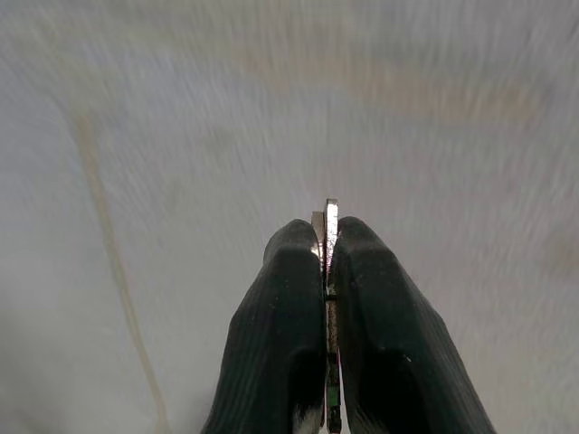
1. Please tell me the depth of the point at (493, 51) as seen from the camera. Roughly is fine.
That's 0.11 m.
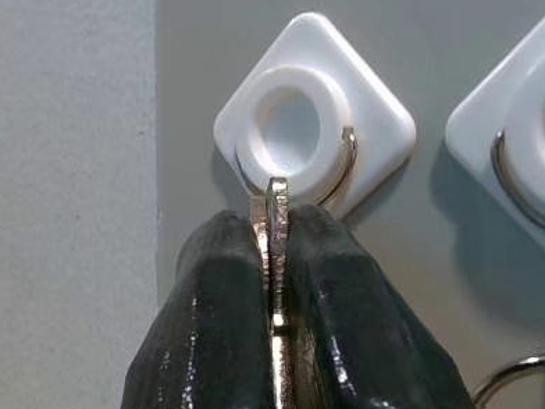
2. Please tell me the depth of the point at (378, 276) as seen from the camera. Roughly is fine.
That's 0.08 m.
